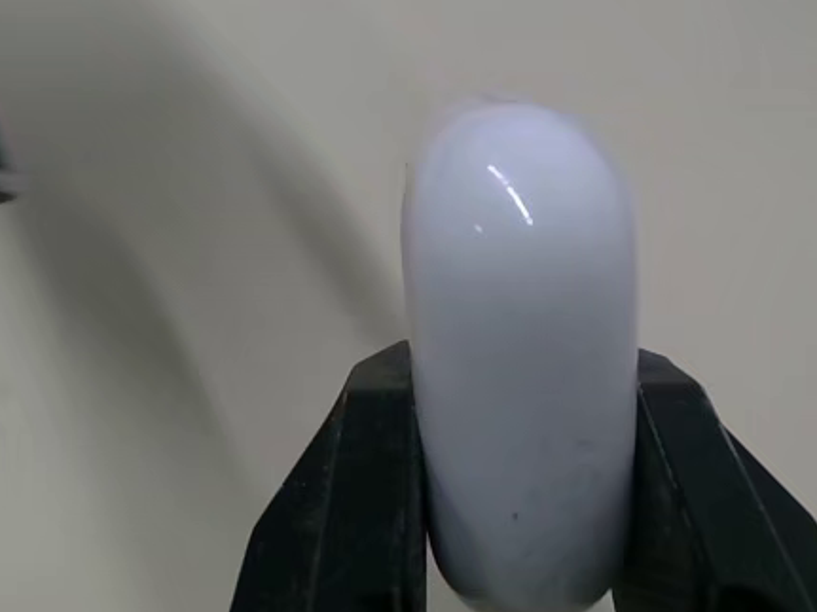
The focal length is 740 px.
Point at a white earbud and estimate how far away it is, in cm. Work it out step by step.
Position in the image: (520, 228)
Opposite edges: (413, 368), (635, 358)
Size in the image = √((635 - 413)² + (368 - 358)²) = 222 px
True size ≈ 2.0 cm
Depth = focal length · true size / size in the image = 740 · 2.0 / 222 = 6.7 cm
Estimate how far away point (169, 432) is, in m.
0.16
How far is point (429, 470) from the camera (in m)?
0.07
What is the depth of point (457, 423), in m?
0.07
